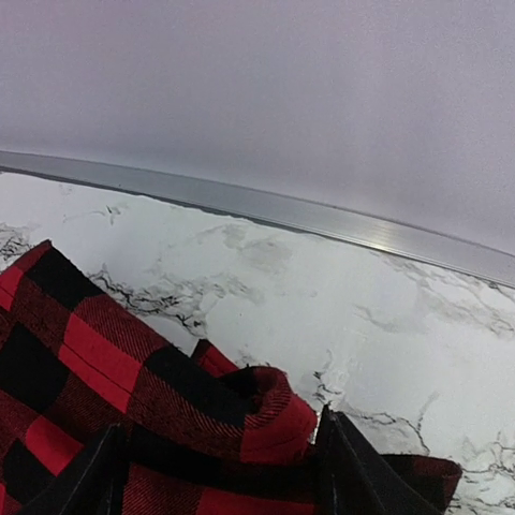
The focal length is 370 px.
up/down in my cam frame to face the back rail at pixel x=230, y=205
Answer in JSON.
=> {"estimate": "up"}
What lateral correction lines the TCP up with the back rail at pixel x=230, y=205, in mm? A rough figure will do. Answer in JSON. Count right as positive.
=> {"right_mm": 13}
Ignoring left-right and up-down, how far ahead of the fingers along the gripper's pointing direction is the back rail at pixel x=230, y=205, in mm? A rough figure will do. Answer in JSON.
=> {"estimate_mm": 164}
